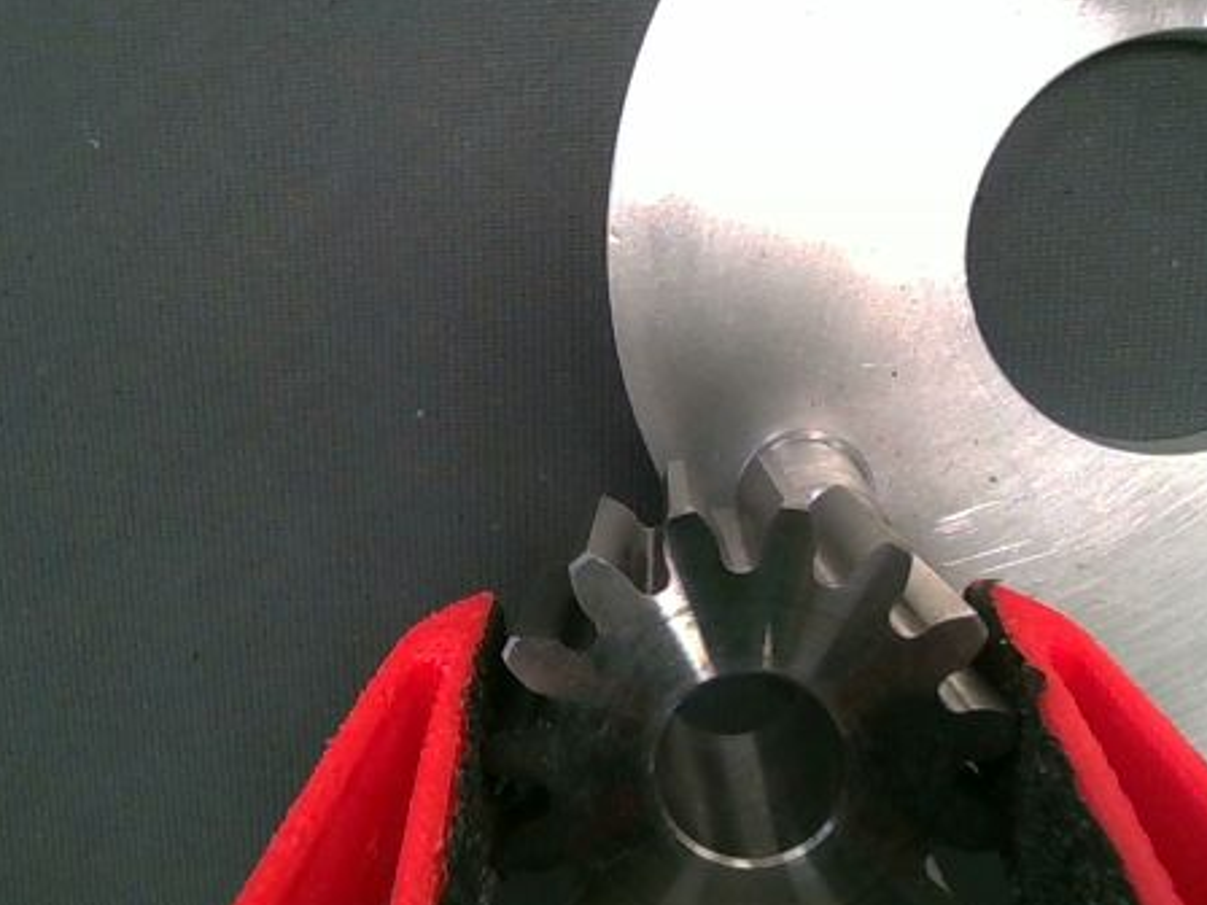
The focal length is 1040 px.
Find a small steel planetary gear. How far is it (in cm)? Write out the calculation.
Position in the image: (769, 728)
Endpoints: (545, 819), (973, 656)
Size in the image = sqrt((973 - 545)^2 + (819 - 656)^2) = 458 px
Real size ≈ 3.6 cm
Depth = focal length * real size / size in the image = 1040 * 3.6 / 458 = 8.2 cm
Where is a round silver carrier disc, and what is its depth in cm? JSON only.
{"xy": [868, 6], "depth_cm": 12.0}
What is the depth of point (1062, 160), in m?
0.13
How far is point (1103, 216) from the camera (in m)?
0.13
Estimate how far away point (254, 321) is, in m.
0.14
